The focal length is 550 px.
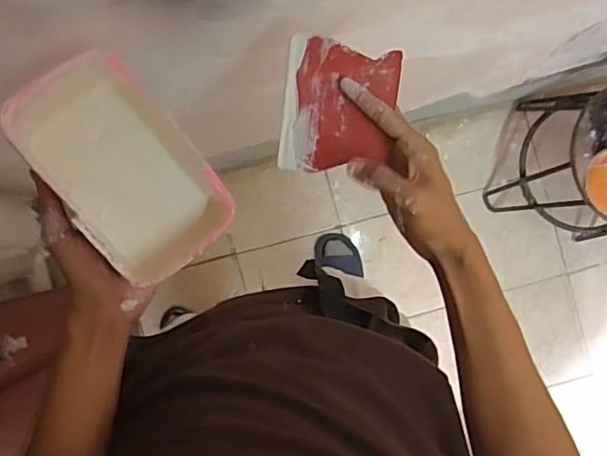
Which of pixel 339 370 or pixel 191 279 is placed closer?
pixel 339 370

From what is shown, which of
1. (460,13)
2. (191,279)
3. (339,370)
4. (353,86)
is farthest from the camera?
(191,279)

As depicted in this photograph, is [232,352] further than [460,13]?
No

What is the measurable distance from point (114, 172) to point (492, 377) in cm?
37.3

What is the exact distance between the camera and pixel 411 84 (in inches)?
48.75

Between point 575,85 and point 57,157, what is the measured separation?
1368mm

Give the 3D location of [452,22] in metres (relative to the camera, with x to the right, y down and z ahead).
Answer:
(0.195, -0.268, 0.722)

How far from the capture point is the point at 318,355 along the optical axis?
0.440 m

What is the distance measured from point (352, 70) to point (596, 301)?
4.544 ft

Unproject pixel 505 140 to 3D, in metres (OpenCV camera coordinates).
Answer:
(0.563, -0.242, 1.545)

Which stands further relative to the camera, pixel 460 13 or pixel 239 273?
pixel 239 273

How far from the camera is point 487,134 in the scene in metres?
1.535

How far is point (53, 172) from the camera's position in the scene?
489 millimetres

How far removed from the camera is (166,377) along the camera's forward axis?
439 millimetres

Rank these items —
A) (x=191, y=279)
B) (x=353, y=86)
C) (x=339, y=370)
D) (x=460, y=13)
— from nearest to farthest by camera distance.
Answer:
(x=339, y=370) → (x=353, y=86) → (x=460, y=13) → (x=191, y=279)

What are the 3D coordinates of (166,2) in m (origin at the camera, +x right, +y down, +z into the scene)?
(-0.114, -0.188, 0.463)

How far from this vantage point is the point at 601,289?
5.182 ft

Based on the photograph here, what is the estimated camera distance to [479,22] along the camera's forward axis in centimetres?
75.6

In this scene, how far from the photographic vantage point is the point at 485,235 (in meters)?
1.546

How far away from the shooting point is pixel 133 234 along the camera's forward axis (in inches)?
19.86

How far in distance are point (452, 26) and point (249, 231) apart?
0.891m

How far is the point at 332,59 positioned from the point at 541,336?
4.240ft

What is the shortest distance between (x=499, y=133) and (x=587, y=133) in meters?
0.415
